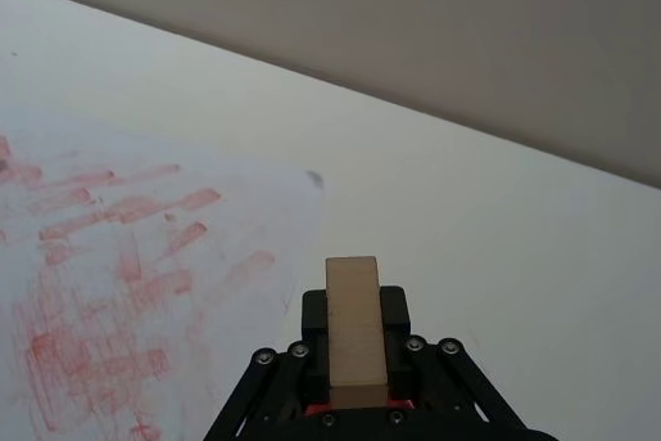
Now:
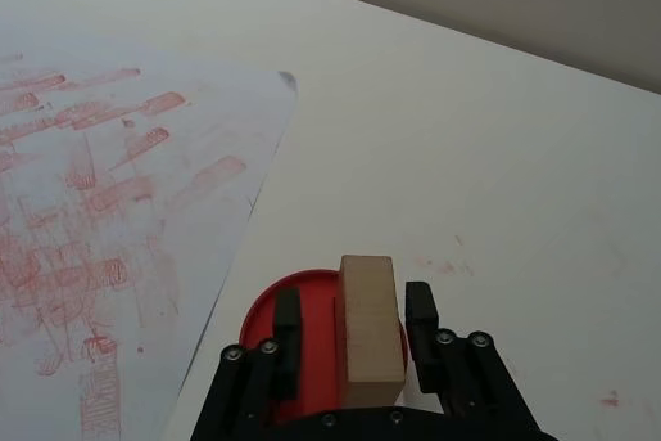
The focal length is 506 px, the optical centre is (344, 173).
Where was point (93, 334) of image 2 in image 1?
[138, 423]
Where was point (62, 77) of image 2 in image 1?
[111, 173]
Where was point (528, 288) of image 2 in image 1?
[535, 381]
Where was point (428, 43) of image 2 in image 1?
[440, 139]
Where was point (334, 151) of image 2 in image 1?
[356, 245]
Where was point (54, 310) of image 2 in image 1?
[103, 398]
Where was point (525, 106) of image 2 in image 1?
[530, 200]
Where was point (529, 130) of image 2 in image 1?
[534, 225]
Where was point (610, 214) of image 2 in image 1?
[611, 308]
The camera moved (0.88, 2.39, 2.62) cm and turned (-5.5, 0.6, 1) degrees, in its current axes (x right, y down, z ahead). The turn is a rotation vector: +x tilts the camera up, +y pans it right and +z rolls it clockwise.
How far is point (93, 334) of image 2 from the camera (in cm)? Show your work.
In image 1: (138, 423)
Lens distortion: small
Without the rotation = (138, 423) rotated by (5.5, -0.6, -1) degrees = (144, 369)
Shift in x = 144 - 93 = 51 px
Pixels from centre = 144 - 344 = -200 px
Depth = (focal length · move right - pixels from centre · move ahead) / shift = (506 · 0.88 - (-200) · 2.62) / 51 = (445.28 - (-524)) / 51 = 969.28 / 51 = 19.0 cm
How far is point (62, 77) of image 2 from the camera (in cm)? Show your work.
In image 1: (111, 173)
Lens distortion: small
Without the rotation = (111, 173) rotated by (5.5, -0.6, -1) degrees = (103, 128)
Shift in y = 128 - 77 = 51 px
Pixels from centre = 128 - 173 = -45 px
Depth = (focal length · move down - pixels from centre · move ahead) / shift = (506 · 2.39 - (-45) · 2.62) / 51 = (1209.34 - (-117.9)) / 51 = 1327.24 / 51 = 26.0 cm
